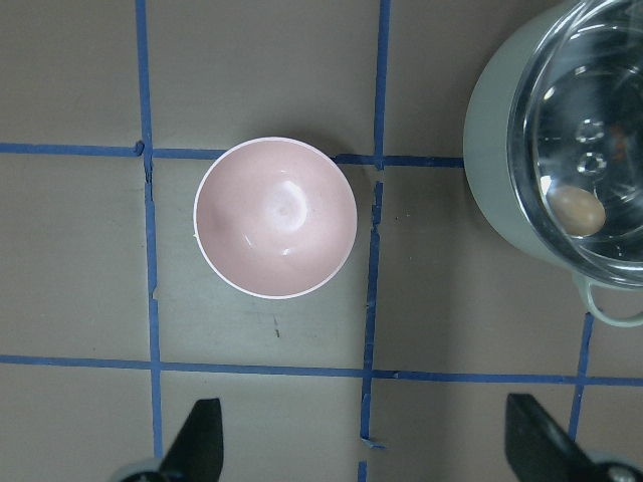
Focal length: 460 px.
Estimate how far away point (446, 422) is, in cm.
53.6
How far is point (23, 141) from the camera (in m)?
0.48
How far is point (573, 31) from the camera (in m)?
0.34
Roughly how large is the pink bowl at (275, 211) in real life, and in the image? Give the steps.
Actual size ≈ 14.8 cm
Edges: (194, 218), (356, 218)
Apparent size = 356 - 194 = 162 px
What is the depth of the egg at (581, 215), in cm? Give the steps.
Actual size ≈ 5.1 cm
Edges: (564, 185), (592, 234)
Apparent size = √((592 - 564)² + (234 - 185)²) = 56 px
Distance = focal length · actual size / apparent size = 460 · 5.1 / 56 = 41.9 cm
